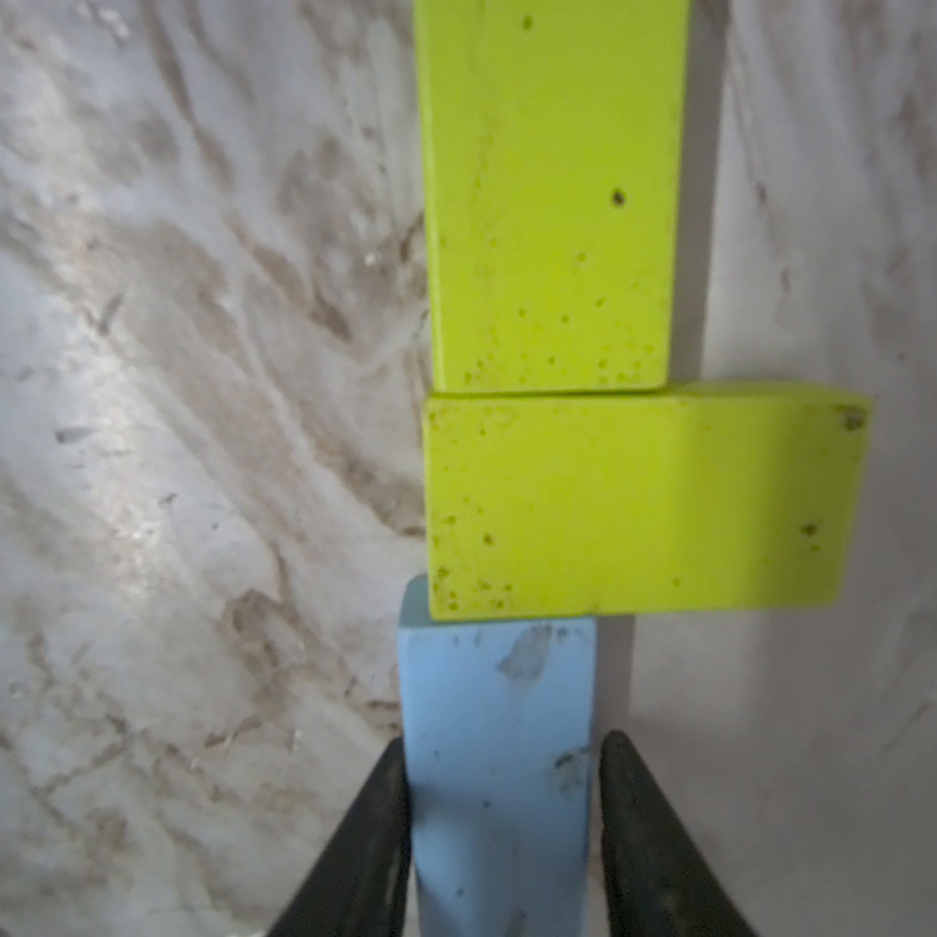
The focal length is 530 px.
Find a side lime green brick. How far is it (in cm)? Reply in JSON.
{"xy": [550, 83], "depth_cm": 5.8}
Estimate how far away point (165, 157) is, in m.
0.069
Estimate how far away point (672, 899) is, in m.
0.062
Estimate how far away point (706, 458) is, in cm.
7.0
